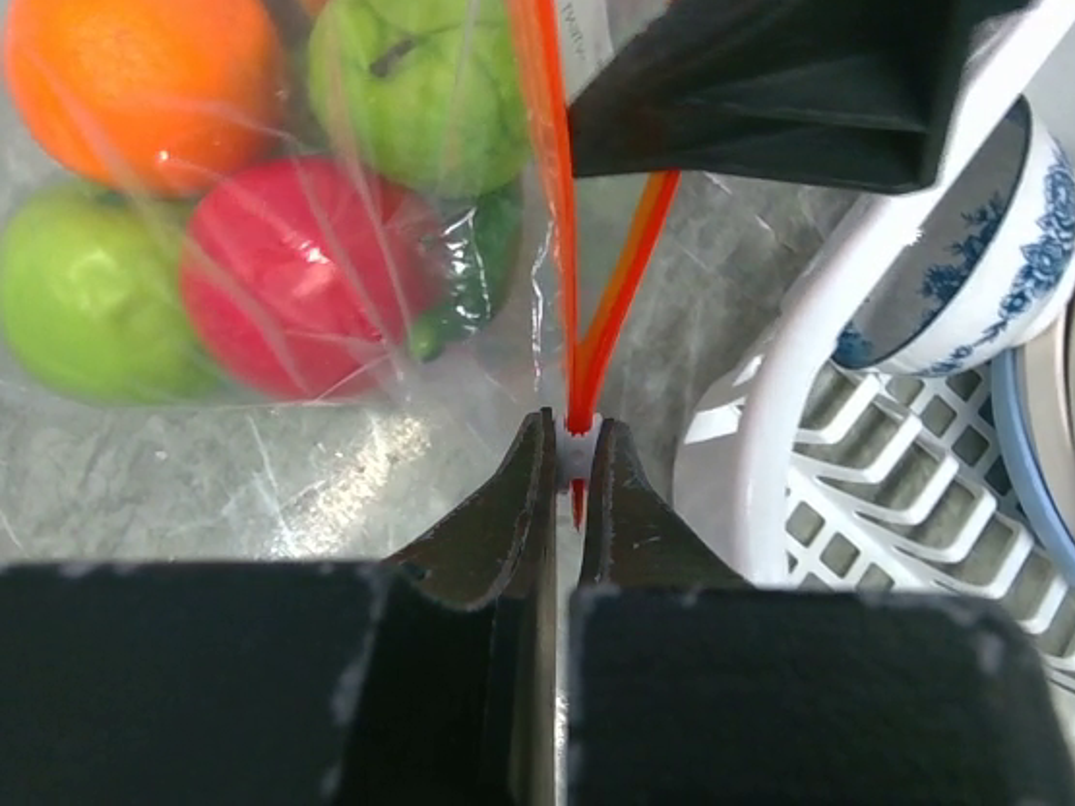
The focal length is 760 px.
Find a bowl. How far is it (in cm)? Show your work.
Pixel: (988, 278)
Opposite edges: (911, 373), (1069, 164)
Size in pixels = sqrt((1069 - 911)**2 + (373 - 164)**2) = 262 px
Real size ~ 8.6 cm
Depth = focal length * real size / size in pixels = 760 * 8.6 / 262 = 24.9 cm
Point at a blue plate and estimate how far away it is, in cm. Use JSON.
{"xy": [1043, 516], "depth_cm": 28.5}
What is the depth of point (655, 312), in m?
0.341
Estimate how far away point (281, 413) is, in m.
0.305
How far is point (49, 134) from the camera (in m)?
0.211
